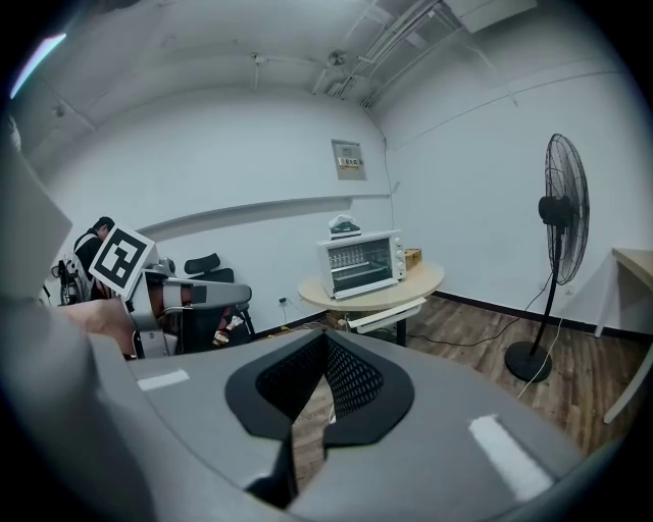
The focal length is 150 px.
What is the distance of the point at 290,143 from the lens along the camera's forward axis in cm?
144.1

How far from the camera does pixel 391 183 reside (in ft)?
6.716

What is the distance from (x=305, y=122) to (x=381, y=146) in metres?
1.151

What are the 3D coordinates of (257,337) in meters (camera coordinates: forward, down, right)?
(1.528, 0.920, -0.789)

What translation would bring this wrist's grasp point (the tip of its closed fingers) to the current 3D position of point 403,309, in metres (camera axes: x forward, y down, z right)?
(0.423, 0.147, 0.292)

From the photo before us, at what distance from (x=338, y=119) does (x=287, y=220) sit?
5.092 ft

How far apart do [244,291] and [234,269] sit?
1.496 meters

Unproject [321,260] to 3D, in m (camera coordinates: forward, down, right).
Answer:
(0.693, 0.019, -0.027)

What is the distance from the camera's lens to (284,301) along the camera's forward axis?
1643 mm

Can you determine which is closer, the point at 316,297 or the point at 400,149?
the point at 316,297

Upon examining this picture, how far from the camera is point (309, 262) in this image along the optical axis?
1.737m

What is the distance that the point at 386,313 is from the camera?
20.78 inches

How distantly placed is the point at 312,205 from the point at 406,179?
1.309 meters

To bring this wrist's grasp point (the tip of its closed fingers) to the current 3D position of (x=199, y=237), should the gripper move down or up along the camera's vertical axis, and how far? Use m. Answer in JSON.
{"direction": "up", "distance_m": 0.242}

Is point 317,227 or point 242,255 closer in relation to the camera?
point 242,255

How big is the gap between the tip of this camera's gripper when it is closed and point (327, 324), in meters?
1.729

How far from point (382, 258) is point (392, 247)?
10.5 centimetres

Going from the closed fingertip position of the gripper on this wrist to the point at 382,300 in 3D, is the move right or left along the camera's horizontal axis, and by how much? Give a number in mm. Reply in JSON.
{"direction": "right", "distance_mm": 237}

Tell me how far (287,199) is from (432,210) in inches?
65.94

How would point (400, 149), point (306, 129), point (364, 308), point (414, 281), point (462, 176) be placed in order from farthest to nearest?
point (400, 149) > point (306, 129) > point (462, 176) > point (414, 281) > point (364, 308)

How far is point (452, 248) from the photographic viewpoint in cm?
149.0

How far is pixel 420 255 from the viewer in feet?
3.463

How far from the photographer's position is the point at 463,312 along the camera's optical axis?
4.305 feet

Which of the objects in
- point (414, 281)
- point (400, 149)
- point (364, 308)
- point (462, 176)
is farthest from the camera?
point (400, 149)

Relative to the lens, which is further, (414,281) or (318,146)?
(318,146)

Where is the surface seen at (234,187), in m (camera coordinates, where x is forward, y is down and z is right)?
(1.257, -0.657, -0.886)

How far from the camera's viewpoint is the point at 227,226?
4.450ft
